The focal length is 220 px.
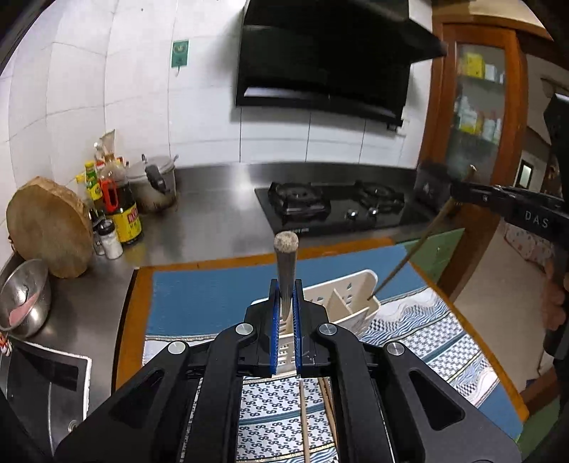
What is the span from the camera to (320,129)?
0.997m

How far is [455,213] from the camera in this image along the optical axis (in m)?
0.979

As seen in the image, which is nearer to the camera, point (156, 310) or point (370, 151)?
point (156, 310)

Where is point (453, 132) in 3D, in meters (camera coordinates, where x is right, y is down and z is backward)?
(1.052, -0.619, -0.985)

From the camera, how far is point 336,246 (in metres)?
0.635

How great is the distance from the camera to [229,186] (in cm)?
99.4

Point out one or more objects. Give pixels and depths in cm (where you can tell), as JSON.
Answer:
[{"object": "chopstick", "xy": [286, 260]}, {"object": "white utensil holder", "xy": [359, 285], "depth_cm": 33.9}]

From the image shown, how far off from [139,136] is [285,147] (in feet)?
2.265

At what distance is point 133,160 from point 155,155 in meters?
0.118

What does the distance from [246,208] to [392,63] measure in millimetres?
1040

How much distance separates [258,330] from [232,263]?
1.612 ft

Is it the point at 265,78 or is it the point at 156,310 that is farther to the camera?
the point at 265,78

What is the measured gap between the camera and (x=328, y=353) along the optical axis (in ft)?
0.221

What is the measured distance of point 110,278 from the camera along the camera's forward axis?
1.460 ft

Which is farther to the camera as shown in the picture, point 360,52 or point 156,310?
point 360,52

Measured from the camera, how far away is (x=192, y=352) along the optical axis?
0.063 m

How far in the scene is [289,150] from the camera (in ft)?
3.324

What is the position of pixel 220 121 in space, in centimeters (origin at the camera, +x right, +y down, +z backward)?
(-28.9, -47.1, -84.4)
